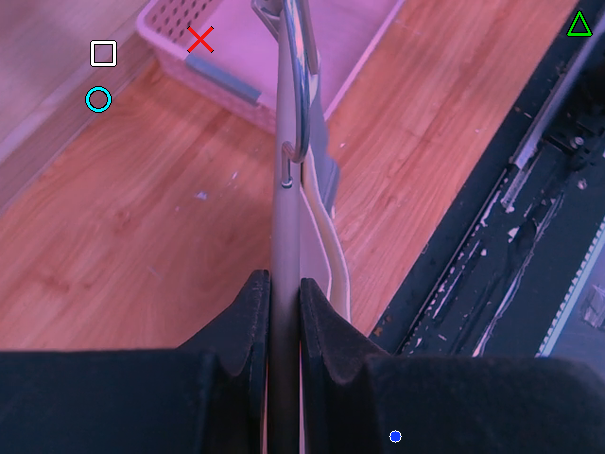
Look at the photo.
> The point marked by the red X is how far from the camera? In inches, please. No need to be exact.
19 inches
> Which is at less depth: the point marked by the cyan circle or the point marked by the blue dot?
the point marked by the blue dot
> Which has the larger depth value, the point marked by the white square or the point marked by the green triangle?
the point marked by the green triangle
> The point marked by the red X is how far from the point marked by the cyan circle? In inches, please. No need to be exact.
5 inches
